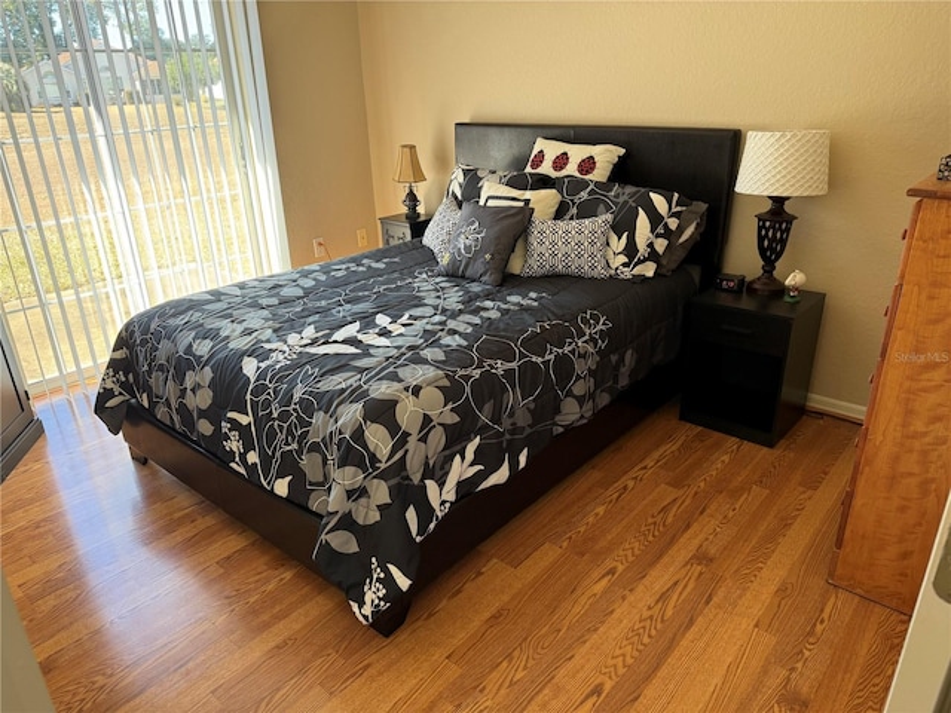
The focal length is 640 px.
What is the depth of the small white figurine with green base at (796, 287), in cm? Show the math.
Edge pixels: (799, 270), (787, 301)
Real span ≈ 13.5 cm
Apparent span = sqrt((799 - 787)^2 + (301 - 270)^2) = 33 px
Distance = focal length * real span / apparent span = 640 * 13.5 / 33 = 261.8 cm
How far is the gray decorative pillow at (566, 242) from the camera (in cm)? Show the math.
Edge pixels: (525, 246), (607, 246)
Real span ≈ 35.4 cm
Apparent span = 607 - 525 = 82 px
Distance = focal length * real span / apparent span = 640 * 35.4 / 82 = 276.3 cm
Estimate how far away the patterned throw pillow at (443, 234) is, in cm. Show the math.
Edge pixels: (453, 197), (433, 255)
Real span ≈ 30.1 cm
Apparent span = sqrt((453 - 433)^2 + (255 - 197)^2) = 61 px
Distance = focal length * real span / apparent span = 640 * 30.1 / 61 = 315.8 cm
